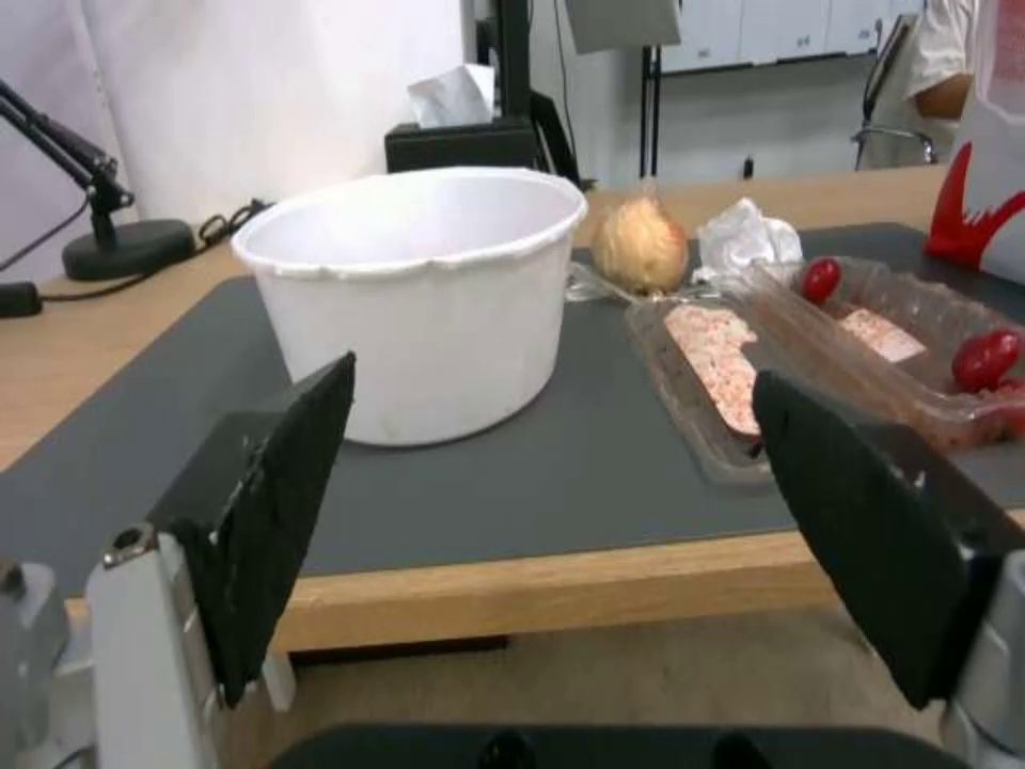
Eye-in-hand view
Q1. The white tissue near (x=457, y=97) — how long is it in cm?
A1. 11.9

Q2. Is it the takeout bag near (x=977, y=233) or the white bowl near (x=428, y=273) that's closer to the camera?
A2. white bowl

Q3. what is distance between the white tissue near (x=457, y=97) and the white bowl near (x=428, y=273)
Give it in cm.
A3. 52.8

